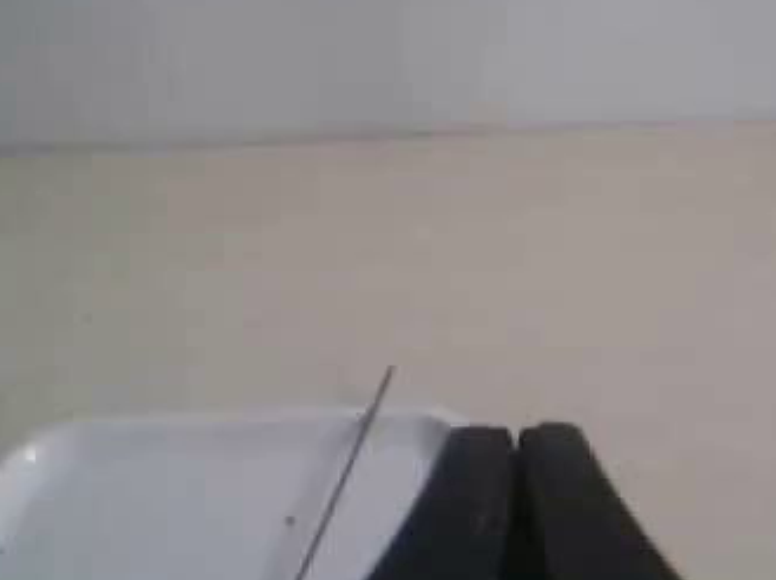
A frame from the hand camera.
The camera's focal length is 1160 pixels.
How far off is the tray at (83, 541) from the hand's fingertips?
347 millimetres.
After going 100 millimetres forward, am I still short of the skewer at (321, 529)?
Yes.
Estimate the sideways and vertical offset of the skewer at (321, 529) from the gripper's line of sight.
Left 63 millimetres; down 182 millimetres.
